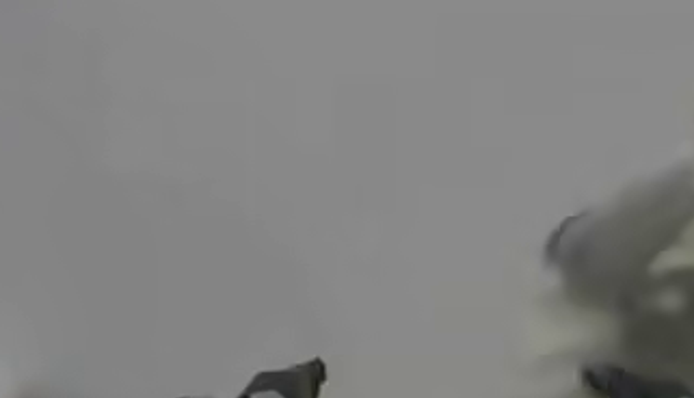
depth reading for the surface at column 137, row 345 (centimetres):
72
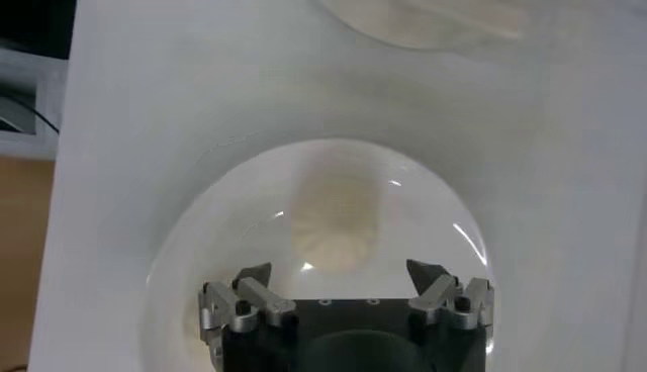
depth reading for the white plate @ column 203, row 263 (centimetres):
27
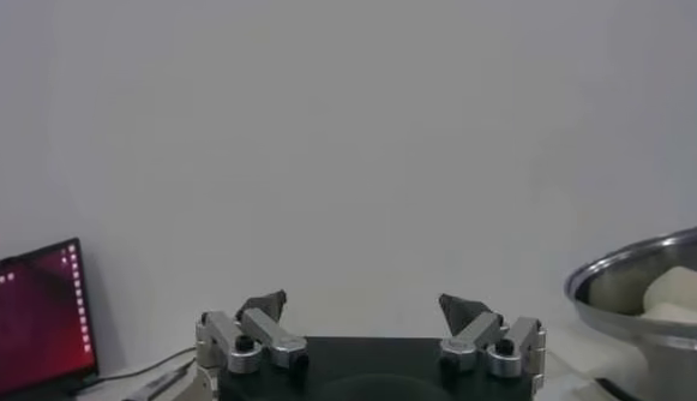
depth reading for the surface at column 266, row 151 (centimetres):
69
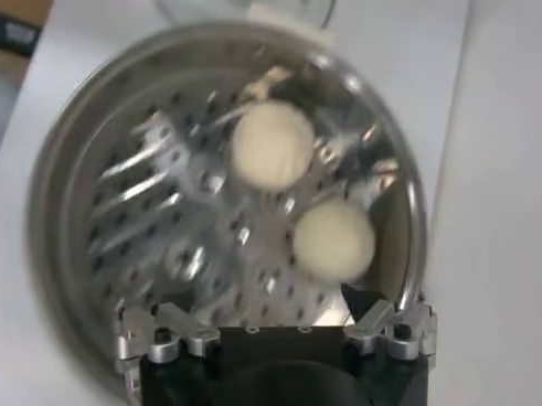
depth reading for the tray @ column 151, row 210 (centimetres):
31
